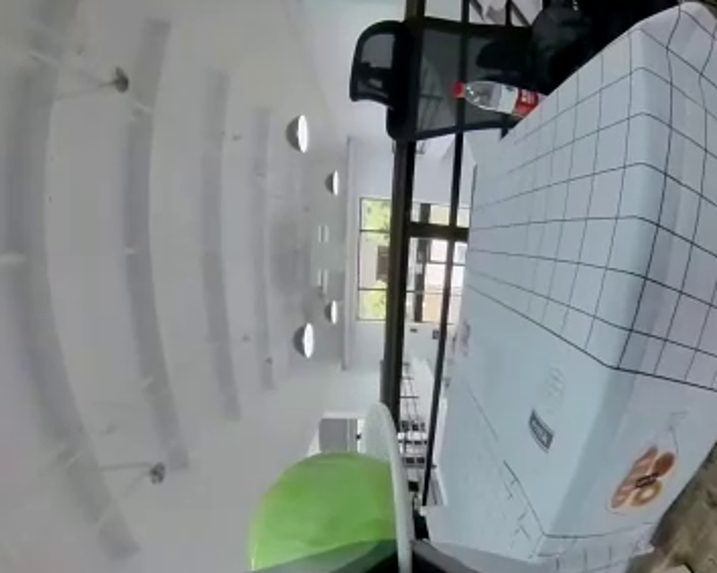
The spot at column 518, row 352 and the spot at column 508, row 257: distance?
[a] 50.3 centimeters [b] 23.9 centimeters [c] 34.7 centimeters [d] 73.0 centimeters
[b] 23.9 centimeters
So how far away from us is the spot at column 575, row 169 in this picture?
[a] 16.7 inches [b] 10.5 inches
[a] 16.7 inches
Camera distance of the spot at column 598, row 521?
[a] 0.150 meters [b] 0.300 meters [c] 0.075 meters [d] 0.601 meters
[b] 0.300 meters
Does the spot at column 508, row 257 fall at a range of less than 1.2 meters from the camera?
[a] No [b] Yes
[b] Yes
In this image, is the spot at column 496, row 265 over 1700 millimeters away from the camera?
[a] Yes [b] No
[b] No
